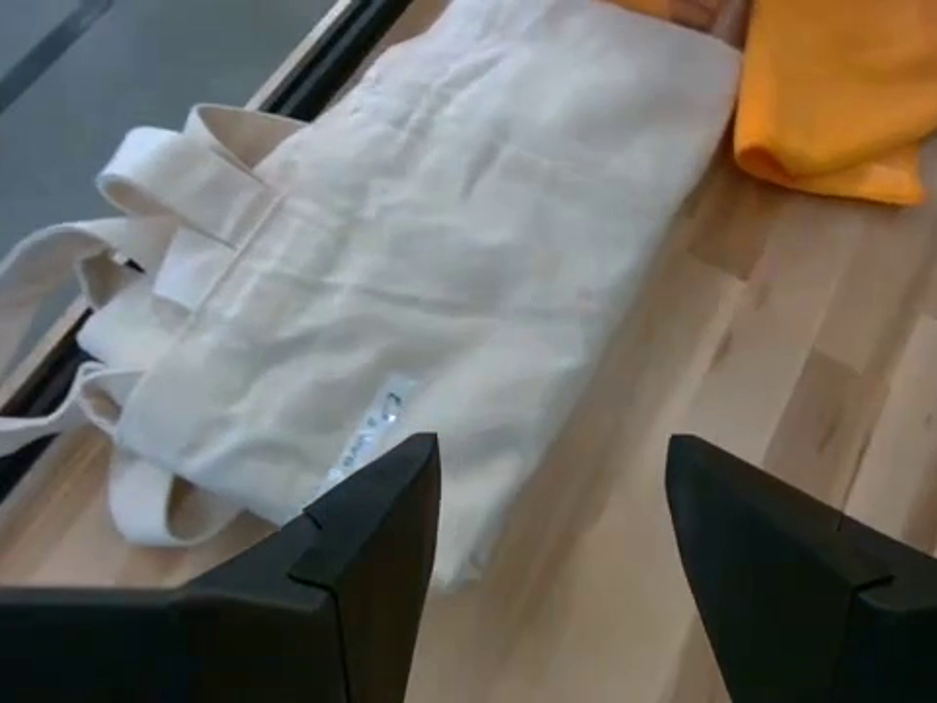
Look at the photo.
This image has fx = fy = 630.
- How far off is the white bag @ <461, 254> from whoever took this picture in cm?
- About 30.9cm
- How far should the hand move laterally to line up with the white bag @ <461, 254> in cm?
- Left 3.2cm
